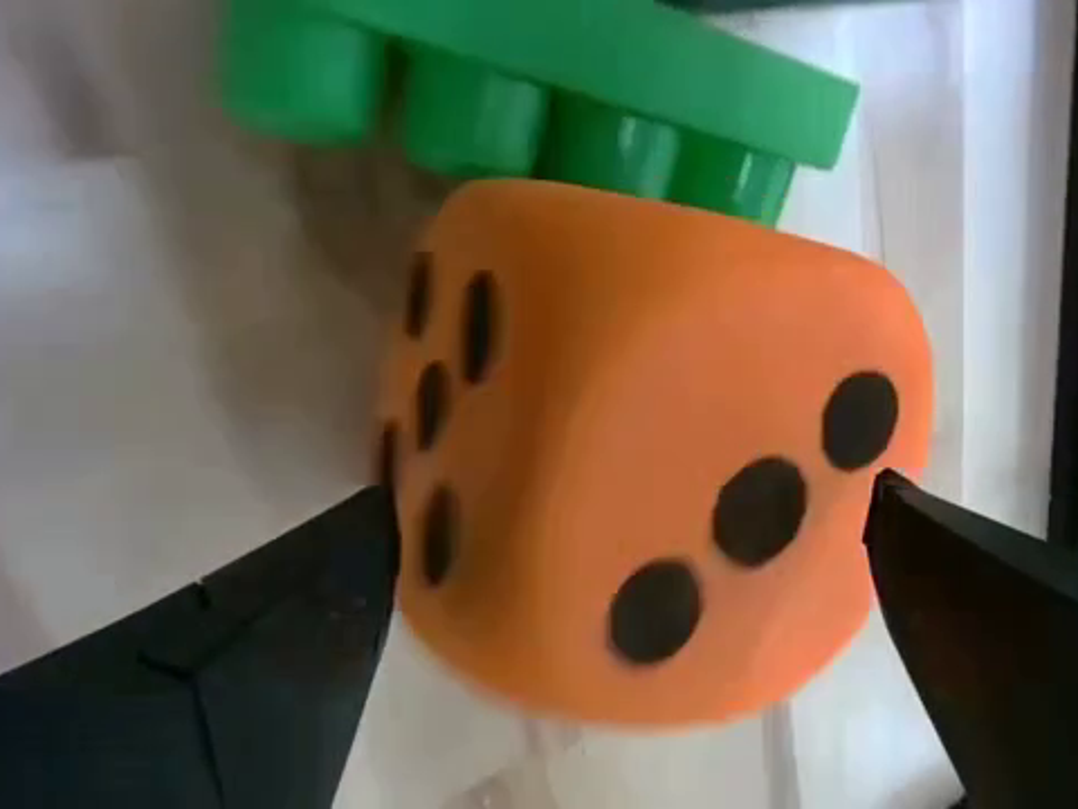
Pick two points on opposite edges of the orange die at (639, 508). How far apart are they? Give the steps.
Real size ~ 7.8 cm
Edges: (598, 722), (696, 213)
Size in pixels = sqrt((696 - 598)**2 + (722 - 213)**2) = 518 px
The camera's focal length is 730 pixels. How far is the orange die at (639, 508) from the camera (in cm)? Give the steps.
Distance = focal length * real size / size in pixels = 730 * 7.8 / 518 = 11.0 cm
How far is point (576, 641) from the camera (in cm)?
10.6
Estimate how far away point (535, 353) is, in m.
0.10
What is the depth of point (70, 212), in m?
0.13
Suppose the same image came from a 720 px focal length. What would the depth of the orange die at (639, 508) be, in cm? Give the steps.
Distance = focal length * real size / size in pixels = 720 * 7.8 / 518 = 10.8 cm
